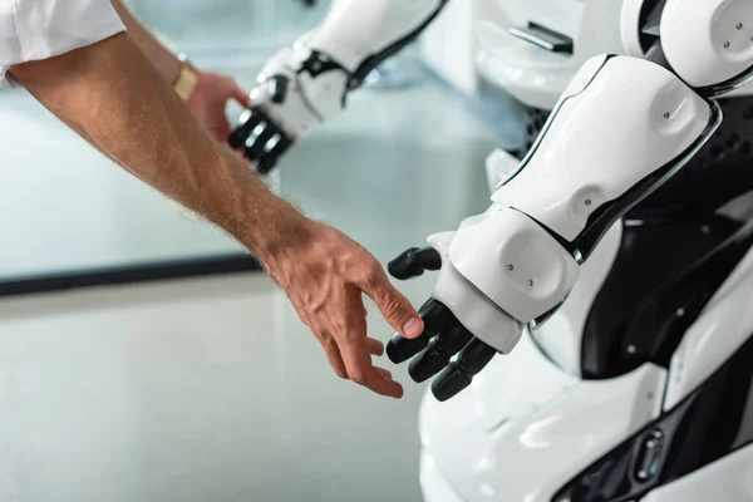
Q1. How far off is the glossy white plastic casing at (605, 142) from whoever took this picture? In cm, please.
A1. 135

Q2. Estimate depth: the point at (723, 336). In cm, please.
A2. 156

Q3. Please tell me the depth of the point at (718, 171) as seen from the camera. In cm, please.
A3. 159

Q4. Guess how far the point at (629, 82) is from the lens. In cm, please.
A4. 135

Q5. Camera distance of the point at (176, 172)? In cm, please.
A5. 140

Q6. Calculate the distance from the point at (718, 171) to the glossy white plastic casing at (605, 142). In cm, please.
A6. 29

